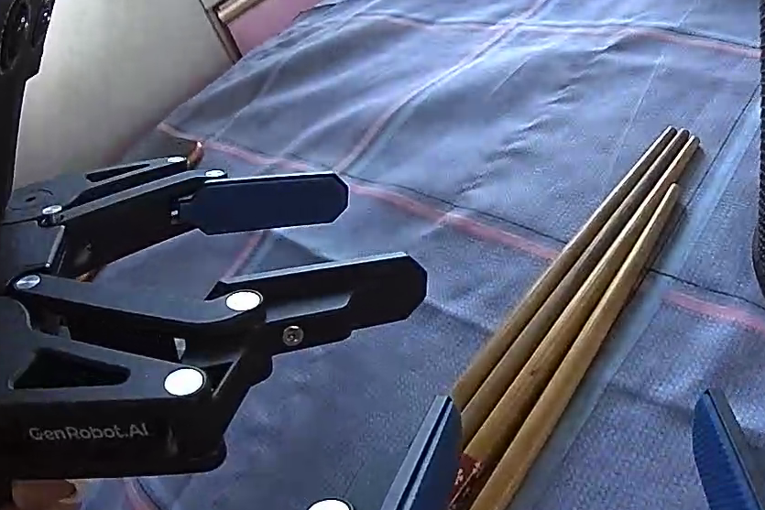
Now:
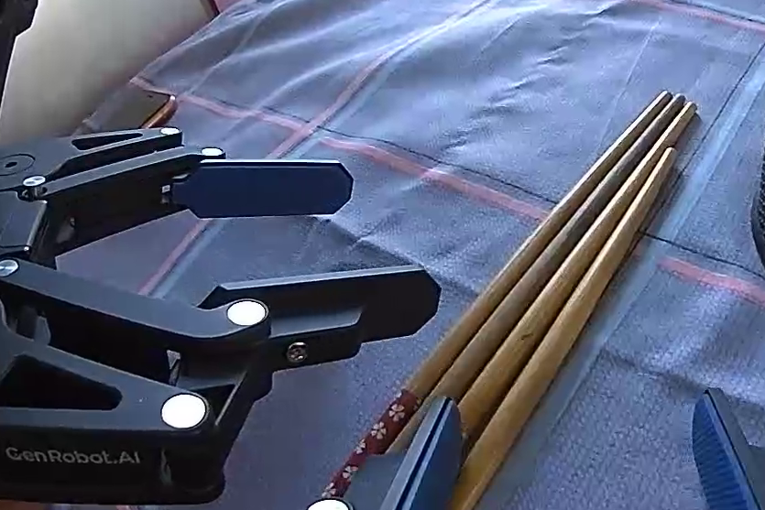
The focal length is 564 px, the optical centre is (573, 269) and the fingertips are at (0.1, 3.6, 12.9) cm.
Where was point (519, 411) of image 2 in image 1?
[530, 443]
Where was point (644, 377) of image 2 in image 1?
[649, 408]
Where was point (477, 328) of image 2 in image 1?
[492, 366]
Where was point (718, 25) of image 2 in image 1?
[722, 54]
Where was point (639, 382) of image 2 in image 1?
[644, 413]
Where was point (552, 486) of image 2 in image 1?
out of view
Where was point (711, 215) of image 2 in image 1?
[713, 248]
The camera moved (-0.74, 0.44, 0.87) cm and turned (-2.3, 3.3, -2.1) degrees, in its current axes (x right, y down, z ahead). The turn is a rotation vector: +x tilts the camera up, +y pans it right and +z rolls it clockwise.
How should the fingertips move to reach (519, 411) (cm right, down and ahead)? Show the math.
Match in image 1: (530, 443)
Lens distortion: small
Without the rotation = (530, 443) rotated by (2.3, -3.3, 2.1) degrees = (492, 417)
Parallax in x = 492 - 519 = -27 px
Pixels from centre = 492 - 573 = -81 px
Depth = (focal length * move right - pixels from centre * move ahead) / parallax = (564 * (-0.74) - (-81) * 0.87) / (-27) = (-417.36 - (-70.47)) / (-27) = -346.89 / (-27) = 12.8 cm
Right of the camera = (x - centre x) * depth / focal length = (519 - 573) * 12.8 / 564 = -1.2 cm
Down from the camera = (y - centre y) * depth / focal length = (411 - 269) * 12.8 / 564 = 3.2 cm
From the fingertips = (right, down, depth) - fingertips = (-1.2, 3.2, 12.8) - (0.1, 3.6, 12.9) = (-1.3, -0.4, -0.1) cm
Would closing now pinch that exact spot? yes
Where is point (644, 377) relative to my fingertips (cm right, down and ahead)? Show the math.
Match in image 1: (649, 408)
Lens distortion: small
Without the rotation = (649, 408) rotated by (2.3, -3.3, 2.1) degrees = (611, 386)
Parallax in x = 611 - 644 = -33 px
Pixels from centre = 611 - 573 = 38 px
Depth = (focal length * move right - pixels from centre * move ahead) / parallax = (564 * (-0.74) - 38 * 0.87) / (-33) = (-417.36 - 33.06) / (-33) = -450.42 / (-33) = 13.6 cm
Right of the camera = (x - centre x) * depth / focal length = (644 - 573) * 13.6 / 564 = 1.7 cm
Down from the camera = (y - centre y) * depth / focal length = (377 - 269) * 13.6 / 564 = 2.6 cm
From the fingertips = (right, down, depth) - fingertips = (1.7, 2.6, 13.6) - (0.1, 3.6, 12.9) = (1.6, -1.0, 0.7) cm
Would closing now pinch that exact spot? maybe
